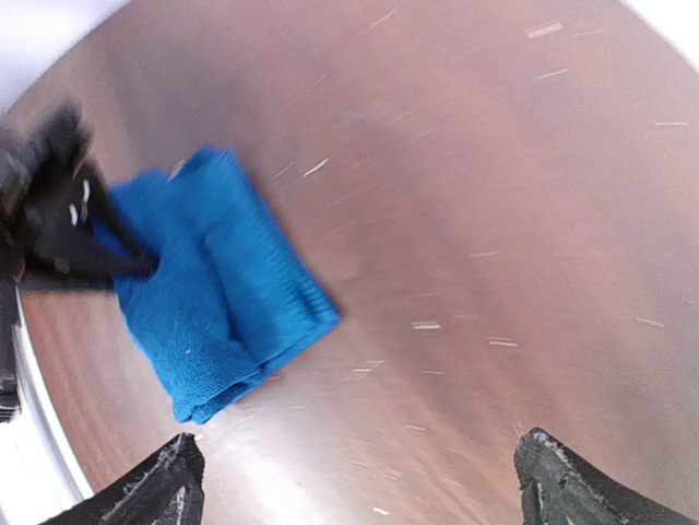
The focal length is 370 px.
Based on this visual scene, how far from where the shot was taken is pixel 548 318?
0.208 m

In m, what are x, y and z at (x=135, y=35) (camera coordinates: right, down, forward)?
(-0.243, -0.249, 0.309)

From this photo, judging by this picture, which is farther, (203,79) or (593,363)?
(203,79)

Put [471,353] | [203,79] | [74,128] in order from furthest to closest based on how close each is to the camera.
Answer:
[203,79] > [471,353] > [74,128]

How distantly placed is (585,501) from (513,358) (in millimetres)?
157

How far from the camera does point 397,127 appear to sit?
0.247 m

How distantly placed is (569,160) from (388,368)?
193 millimetres

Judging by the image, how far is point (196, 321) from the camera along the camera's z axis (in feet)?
0.626

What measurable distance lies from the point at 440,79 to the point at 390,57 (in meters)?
0.045

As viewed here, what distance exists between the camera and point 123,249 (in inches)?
7.39

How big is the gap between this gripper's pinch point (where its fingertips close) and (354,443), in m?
0.122

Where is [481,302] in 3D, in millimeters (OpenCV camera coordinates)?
(76, 25, 215)

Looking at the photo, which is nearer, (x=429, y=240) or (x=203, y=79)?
(x=429, y=240)

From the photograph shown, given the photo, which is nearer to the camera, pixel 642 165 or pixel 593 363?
pixel 593 363

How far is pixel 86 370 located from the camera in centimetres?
22.5

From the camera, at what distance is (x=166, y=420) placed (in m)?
0.213

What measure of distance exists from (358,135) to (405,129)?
1.30 inches

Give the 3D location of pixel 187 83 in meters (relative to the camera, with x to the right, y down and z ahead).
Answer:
(-0.147, -0.155, 0.278)

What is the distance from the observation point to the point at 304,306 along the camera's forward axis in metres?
0.217

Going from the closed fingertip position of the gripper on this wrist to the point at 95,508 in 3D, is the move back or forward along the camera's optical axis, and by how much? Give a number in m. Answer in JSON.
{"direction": "back", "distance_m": 0.042}

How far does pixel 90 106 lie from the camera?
289 mm

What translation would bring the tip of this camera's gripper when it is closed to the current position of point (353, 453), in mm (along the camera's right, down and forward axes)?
(-3, 60, 108)

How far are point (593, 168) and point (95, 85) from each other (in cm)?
47.2

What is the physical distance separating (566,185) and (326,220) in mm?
169

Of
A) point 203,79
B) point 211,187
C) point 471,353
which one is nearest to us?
point 471,353

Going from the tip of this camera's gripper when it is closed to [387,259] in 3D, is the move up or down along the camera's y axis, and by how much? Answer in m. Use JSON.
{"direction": "up", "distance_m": 0.055}

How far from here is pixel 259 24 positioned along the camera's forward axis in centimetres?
28.8
